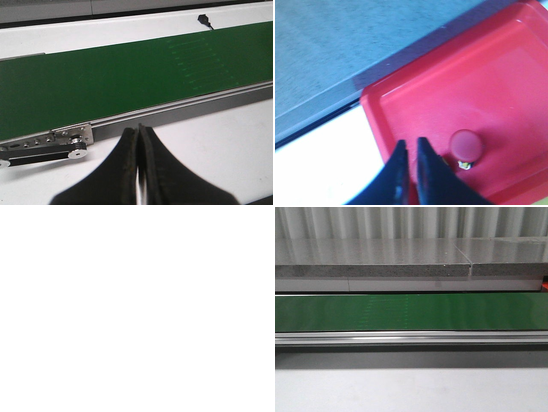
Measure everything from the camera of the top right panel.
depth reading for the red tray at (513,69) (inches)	13.0
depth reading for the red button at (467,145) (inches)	9.5
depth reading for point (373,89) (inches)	14.3
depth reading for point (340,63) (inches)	12.4
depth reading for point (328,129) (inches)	15.4
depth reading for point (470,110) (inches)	12.9
